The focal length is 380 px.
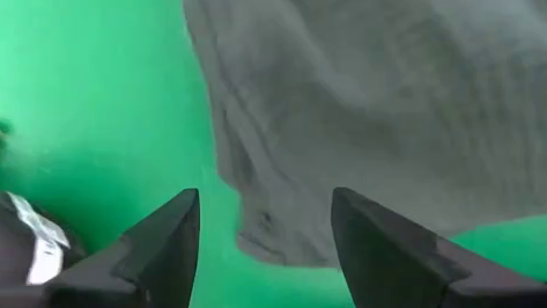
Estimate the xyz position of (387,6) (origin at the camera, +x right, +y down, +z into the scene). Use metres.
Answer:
(0.059, -0.076, 0.198)

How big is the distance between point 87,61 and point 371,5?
169mm

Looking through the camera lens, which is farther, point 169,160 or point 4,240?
point 169,160

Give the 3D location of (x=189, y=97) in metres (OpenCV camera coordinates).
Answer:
(-0.052, -0.035, 0.227)

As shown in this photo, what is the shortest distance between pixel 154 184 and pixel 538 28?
0.746 ft

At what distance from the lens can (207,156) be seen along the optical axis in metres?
0.233

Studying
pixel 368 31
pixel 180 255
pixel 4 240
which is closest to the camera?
pixel 180 255

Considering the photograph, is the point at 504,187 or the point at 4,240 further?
the point at 504,187

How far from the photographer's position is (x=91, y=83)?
0.224m

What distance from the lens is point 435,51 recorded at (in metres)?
0.203

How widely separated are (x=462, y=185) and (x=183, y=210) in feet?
0.639

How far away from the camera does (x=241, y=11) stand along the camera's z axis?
0.204 metres

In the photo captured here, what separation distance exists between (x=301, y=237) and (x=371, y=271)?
0.509 feet

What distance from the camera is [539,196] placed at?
0.755 ft

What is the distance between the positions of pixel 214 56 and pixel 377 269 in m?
0.163

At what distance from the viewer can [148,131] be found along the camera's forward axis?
0.230 metres

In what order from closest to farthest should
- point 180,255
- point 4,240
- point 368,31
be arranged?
point 180,255
point 4,240
point 368,31

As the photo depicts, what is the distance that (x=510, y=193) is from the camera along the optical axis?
0.756 feet

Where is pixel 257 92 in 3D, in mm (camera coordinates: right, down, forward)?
(-10, -35, 214)

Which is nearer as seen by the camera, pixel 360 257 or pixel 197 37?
pixel 360 257

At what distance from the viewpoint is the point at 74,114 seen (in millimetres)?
226

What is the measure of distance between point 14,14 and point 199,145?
0.142 metres

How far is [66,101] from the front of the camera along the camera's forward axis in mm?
225
